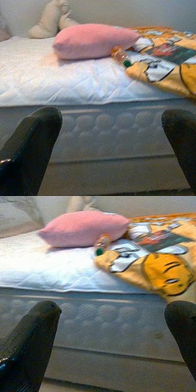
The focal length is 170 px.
Depth order question: does the surface at (181, 303) come after the surface at (19, 263) going away from the camera?
=> No
Estimate the real-world distance between the surface at (122, 353) and the small bottle at (101, 242). A rough figure will do. Reply in plain English.
=> Estimated: 16 inches.
Find the distance between the small bottle at (101, 242) and the camera. A rough figure will do. Reply in plain English.
=> Its depth is about 24 inches.
